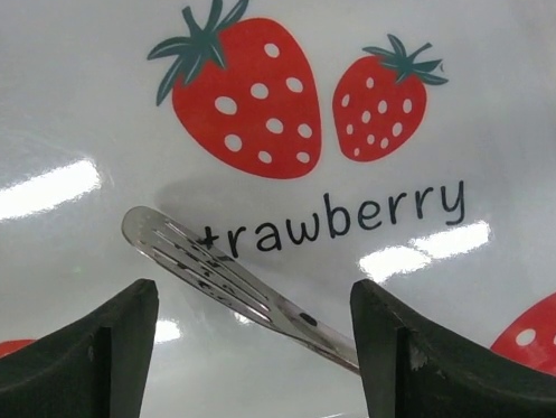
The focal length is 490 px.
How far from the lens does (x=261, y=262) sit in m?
0.178

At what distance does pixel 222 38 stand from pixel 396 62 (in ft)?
0.192

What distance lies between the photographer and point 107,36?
15.5 centimetres

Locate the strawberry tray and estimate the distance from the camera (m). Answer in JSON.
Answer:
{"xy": [492, 75], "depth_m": 0.171}

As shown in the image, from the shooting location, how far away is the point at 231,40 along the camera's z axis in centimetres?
15.9

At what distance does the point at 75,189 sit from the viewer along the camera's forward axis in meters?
0.164

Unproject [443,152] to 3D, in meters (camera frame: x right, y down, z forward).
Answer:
(0.059, -0.020, 0.176)

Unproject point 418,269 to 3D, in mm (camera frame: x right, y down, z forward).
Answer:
(54, 23, 186)

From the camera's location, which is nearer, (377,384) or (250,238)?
(377,384)

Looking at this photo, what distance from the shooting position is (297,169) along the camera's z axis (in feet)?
0.562

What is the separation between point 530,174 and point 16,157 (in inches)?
7.18

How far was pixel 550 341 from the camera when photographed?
20.0cm

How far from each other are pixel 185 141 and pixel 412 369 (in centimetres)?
10.7

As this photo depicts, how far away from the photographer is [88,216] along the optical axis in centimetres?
16.7

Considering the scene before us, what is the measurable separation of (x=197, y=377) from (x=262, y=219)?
6.9 centimetres

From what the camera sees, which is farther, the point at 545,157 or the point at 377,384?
the point at 545,157

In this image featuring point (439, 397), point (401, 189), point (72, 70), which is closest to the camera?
point (439, 397)

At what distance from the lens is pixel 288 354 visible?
18.8 cm
